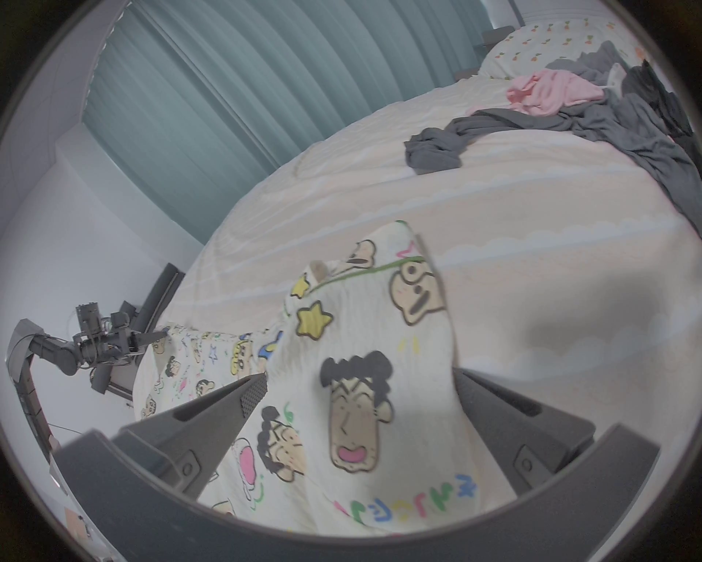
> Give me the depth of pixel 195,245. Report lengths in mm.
1949 millimetres.
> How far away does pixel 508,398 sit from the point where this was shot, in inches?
2.0 inches.
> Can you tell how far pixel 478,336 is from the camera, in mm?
85 millimetres.
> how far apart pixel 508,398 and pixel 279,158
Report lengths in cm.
160.3 centimetres.
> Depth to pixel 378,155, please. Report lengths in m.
0.286 metres.
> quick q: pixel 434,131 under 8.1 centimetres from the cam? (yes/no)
No.
